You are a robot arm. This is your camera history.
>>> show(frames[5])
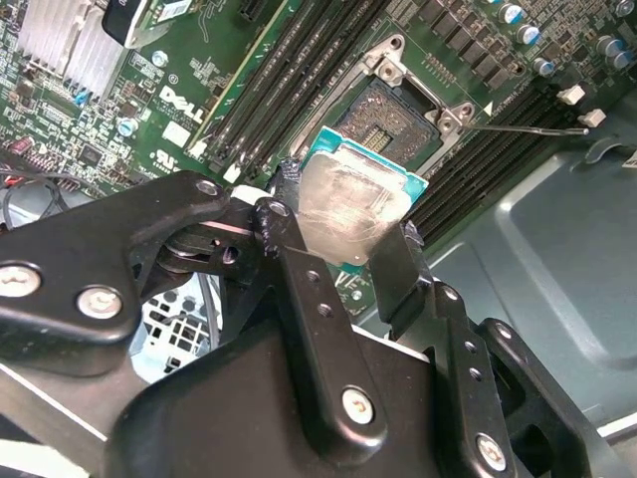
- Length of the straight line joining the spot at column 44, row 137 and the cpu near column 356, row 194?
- Just about 20.4 cm.
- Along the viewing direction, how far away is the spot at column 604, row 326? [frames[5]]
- It's roughly 16.9 cm from the lens.
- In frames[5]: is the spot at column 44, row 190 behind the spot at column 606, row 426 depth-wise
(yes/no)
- Yes.
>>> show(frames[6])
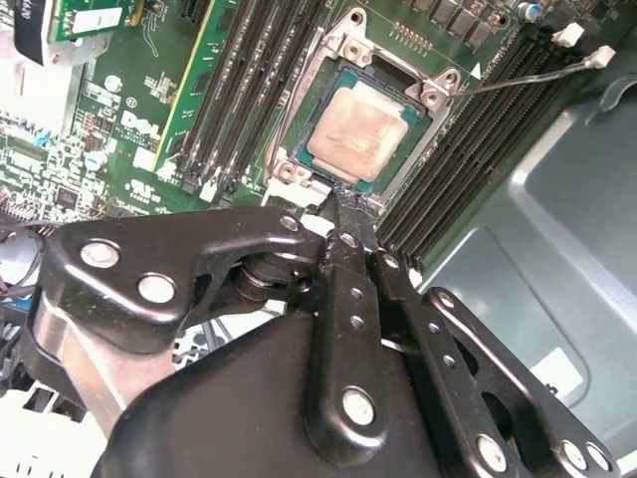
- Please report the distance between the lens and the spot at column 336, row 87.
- The camera is 19.5 cm from the spot at column 336, row 87.
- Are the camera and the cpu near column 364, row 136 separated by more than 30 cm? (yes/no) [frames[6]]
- No.
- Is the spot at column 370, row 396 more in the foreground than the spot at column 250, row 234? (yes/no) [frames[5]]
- Yes.
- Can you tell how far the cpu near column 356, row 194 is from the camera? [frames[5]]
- Estimated at 14.1 cm.
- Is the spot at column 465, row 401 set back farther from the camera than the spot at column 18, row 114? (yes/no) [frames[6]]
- No.
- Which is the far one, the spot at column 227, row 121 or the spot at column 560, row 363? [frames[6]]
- That would be the spot at column 227, row 121.
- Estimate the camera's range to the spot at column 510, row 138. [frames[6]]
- Roughly 21.4 cm from the viewpoint.
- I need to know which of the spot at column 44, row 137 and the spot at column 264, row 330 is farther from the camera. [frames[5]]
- The spot at column 44, row 137 is further.
